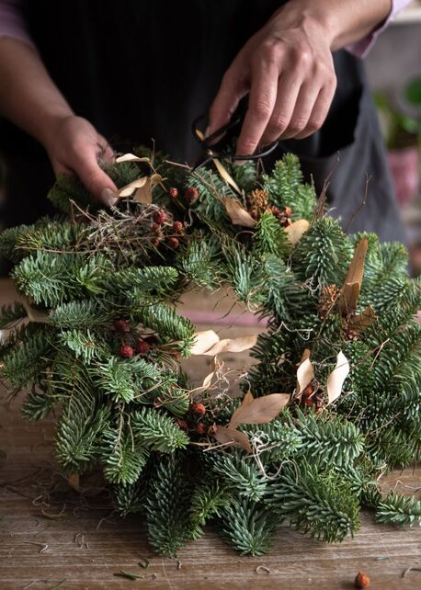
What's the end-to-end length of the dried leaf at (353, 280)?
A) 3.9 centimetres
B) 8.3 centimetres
B
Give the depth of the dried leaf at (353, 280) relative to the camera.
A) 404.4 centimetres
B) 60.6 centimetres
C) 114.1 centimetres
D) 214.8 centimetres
C
